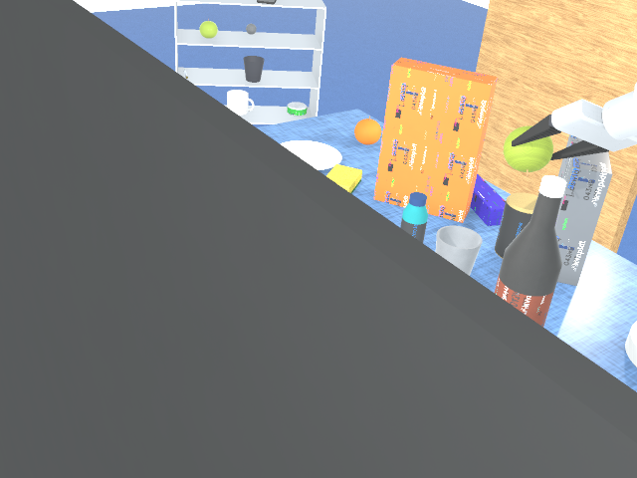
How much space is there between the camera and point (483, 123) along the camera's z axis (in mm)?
1334

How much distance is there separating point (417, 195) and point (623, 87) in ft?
5.487

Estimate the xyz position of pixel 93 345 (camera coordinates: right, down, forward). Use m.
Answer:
(-0.221, 0.104, 0.723)

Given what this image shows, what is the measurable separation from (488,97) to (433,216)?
264 millimetres

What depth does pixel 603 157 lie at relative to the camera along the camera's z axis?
48.14 inches

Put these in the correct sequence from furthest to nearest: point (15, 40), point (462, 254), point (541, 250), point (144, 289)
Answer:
point (462, 254), point (541, 250), point (15, 40), point (144, 289)

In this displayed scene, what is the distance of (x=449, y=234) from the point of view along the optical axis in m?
1.228

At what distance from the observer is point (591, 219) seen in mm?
1213

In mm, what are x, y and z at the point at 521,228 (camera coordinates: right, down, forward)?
(353, -18, 1287)

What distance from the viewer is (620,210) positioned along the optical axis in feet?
8.995

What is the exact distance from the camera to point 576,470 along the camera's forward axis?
24.0cm

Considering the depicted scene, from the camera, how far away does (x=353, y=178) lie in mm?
1508

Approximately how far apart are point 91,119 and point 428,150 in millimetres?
924

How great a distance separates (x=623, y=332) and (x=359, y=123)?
0.777 m

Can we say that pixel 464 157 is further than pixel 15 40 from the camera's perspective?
Yes

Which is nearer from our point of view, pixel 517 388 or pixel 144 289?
pixel 517 388

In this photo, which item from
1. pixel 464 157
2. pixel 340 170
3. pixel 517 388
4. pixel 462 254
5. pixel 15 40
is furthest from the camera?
pixel 340 170

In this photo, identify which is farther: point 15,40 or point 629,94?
point 629,94

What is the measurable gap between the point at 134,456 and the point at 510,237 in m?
0.823

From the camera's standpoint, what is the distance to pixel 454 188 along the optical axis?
1414mm

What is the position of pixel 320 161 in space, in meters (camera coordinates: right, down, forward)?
(0.005, -0.169, 1.619)

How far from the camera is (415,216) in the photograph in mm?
1281

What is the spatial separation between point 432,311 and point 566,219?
1.015m
